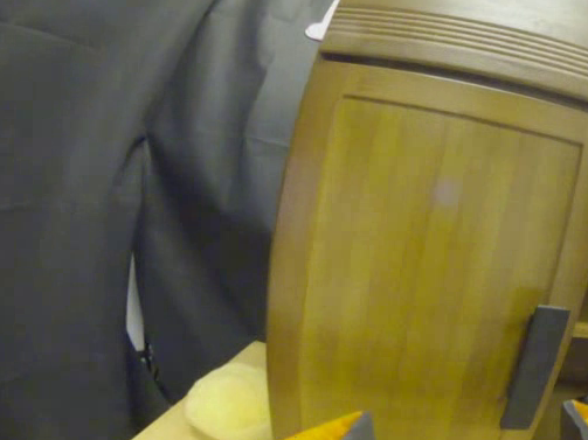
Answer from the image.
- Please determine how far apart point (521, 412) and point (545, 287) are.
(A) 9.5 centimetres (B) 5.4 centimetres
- (A)
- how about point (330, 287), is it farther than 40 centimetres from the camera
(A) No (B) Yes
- (A)
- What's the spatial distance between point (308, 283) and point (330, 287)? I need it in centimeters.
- 1.3 centimetres.
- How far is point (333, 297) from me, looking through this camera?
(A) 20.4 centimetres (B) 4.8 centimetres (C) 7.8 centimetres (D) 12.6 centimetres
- (A)
